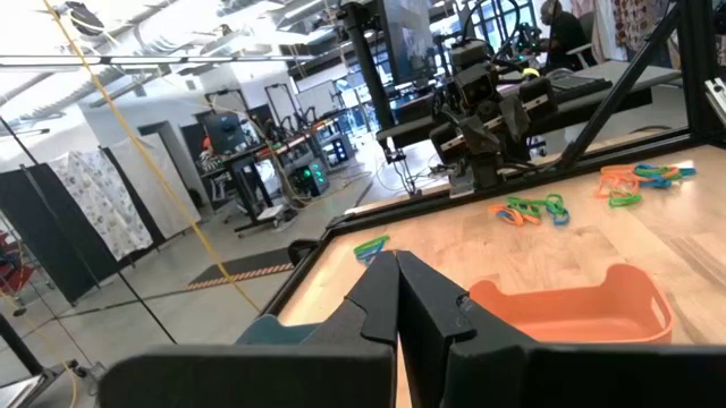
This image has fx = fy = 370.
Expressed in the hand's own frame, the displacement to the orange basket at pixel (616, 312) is nine inches to the right, six inches down and seven inches forward.
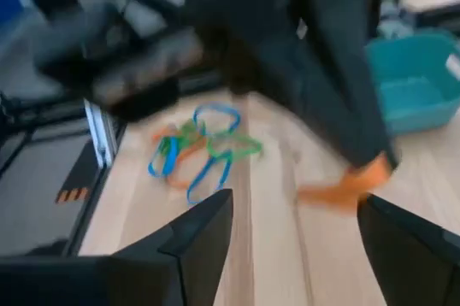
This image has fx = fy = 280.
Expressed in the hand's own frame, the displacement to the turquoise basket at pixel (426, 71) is seven inches to the right, one inch up and ten inches forward.
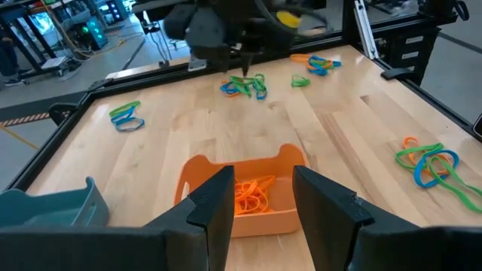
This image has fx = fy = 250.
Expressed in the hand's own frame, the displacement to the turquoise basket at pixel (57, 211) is eleven inches to the left, seven inches down and eight inches forward.
